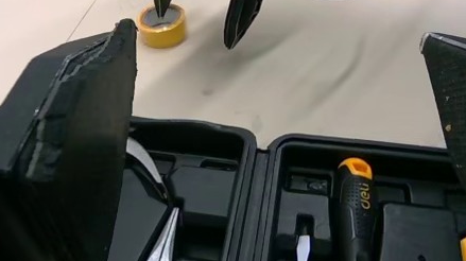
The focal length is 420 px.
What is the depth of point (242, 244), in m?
0.217
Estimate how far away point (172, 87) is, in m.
0.352
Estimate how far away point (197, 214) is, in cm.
23.6
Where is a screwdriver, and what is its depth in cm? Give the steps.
Position in the image: (355, 202)
Edge pixels: (333, 225), (374, 225)
Span in pixels = 374 - 333 = 41 px
Physical span ≈ 2.2 cm
Depth = focal length × physical span / span in pixels = 420 × 2.2 / 41 = 22.5 cm
